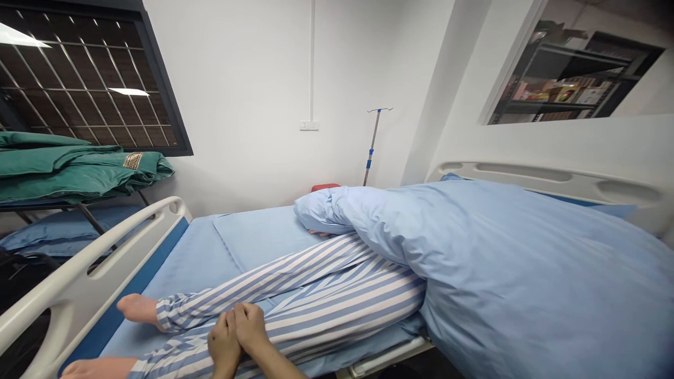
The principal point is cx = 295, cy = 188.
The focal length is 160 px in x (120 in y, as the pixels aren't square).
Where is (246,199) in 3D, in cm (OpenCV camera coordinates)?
(-48.0, 14.3, 161.6)

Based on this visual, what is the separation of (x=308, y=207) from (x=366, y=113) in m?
1.215

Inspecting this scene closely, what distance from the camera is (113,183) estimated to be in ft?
2.844

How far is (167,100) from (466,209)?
1745mm

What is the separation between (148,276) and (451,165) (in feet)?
6.629

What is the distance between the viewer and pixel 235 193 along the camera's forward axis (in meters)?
1.700

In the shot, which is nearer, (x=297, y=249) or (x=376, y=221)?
(x=376, y=221)

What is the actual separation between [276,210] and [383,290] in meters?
0.804

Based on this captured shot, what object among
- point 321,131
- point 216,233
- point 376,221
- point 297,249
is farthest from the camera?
point 321,131

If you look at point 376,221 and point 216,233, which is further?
point 216,233

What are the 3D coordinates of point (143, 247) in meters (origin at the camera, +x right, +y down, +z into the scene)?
(-0.555, 0.282, 0.595)

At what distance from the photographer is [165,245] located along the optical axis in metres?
0.727

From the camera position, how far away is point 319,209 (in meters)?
0.742

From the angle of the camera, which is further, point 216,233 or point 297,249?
point 216,233

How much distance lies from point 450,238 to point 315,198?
20.13 inches

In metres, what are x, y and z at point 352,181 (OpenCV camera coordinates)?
(0.586, -0.105, 1.672)

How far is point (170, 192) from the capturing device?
4.681 feet

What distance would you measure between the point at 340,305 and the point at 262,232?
0.555 m

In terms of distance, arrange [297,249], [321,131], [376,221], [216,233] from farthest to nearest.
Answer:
[321,131], [216,233], [297,249], [376,221]

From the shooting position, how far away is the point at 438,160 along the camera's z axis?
1.371 m

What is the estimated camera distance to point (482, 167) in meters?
1.176

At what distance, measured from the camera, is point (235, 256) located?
2.343 ft

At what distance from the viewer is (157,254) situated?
2.203ft
